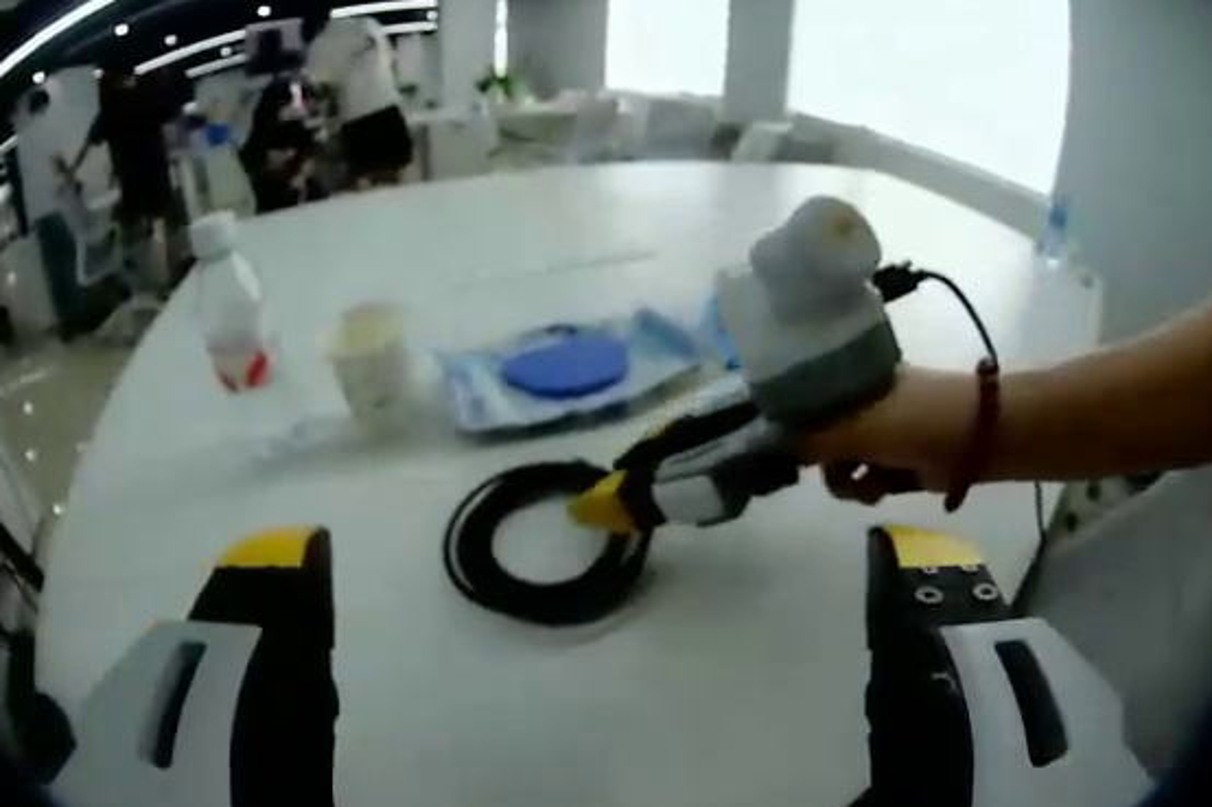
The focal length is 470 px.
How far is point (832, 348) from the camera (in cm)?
15.4
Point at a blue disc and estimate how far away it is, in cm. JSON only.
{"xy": [580, 364], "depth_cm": 37.9}
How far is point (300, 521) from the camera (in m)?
0.235
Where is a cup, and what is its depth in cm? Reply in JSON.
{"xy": [366, 353], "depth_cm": 26.7}
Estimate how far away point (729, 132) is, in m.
2.489
